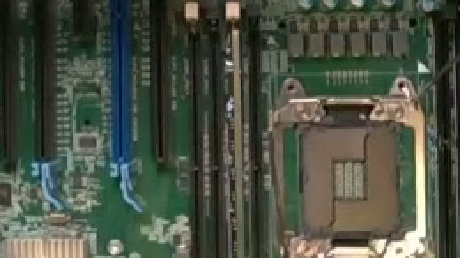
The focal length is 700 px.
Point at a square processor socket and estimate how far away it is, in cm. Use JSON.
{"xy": [349, 165], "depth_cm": 35.5}
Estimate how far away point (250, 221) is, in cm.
35.8
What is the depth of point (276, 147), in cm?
35.9
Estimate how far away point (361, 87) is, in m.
0.36
